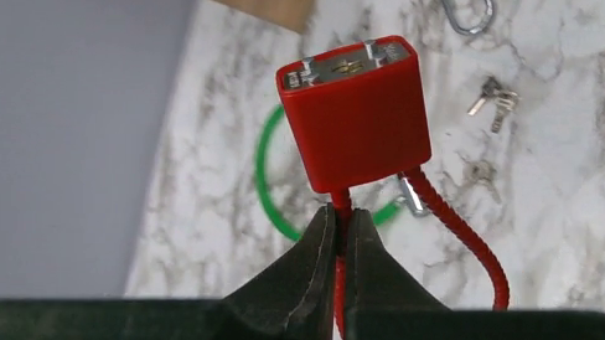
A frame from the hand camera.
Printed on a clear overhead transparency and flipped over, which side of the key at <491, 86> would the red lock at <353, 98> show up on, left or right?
right
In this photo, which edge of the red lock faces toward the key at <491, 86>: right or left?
right
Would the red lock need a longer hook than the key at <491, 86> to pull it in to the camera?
no
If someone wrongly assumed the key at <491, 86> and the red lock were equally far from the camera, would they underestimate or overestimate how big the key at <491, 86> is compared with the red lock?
underestimate
